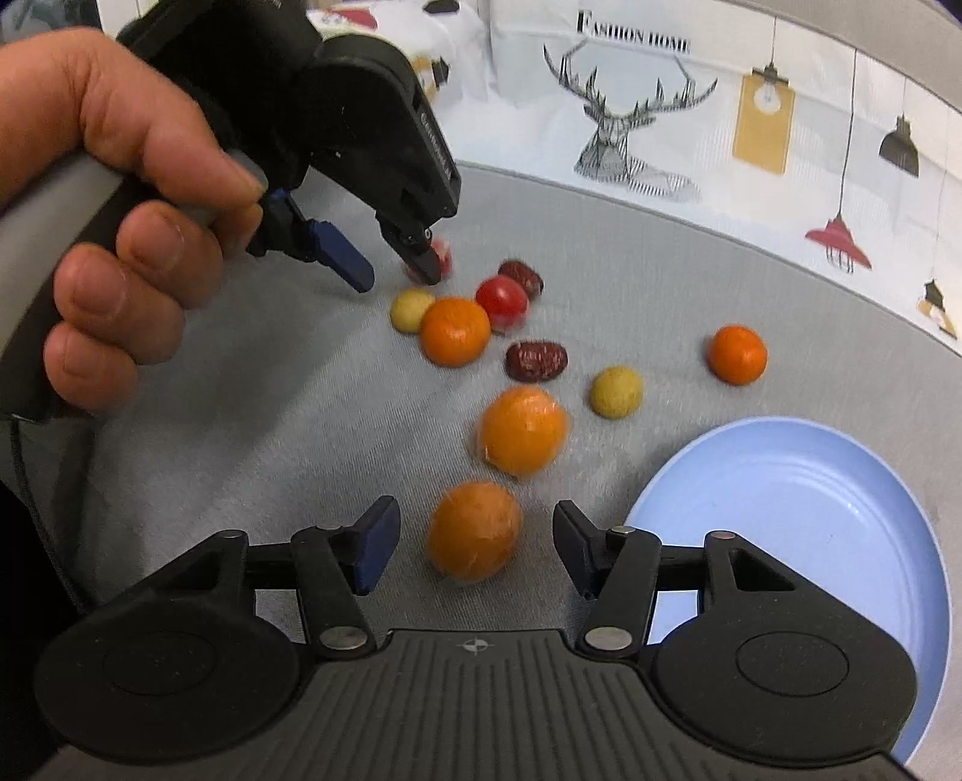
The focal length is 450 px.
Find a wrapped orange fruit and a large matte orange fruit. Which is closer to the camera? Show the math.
Wrapped orange fruit: pixel (523, 430), depth ≈ 18.9 cm
Large matte orange fruit: pixel (475, 529), depth ≈ 16.1 cm
Compare the depths: 16.1 < 18.9
Answer: large matte orange fruit
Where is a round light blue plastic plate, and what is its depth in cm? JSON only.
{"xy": [842, 541], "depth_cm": 16.5}
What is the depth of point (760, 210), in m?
0.34
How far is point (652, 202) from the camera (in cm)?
35.1
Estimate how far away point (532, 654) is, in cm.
5.5
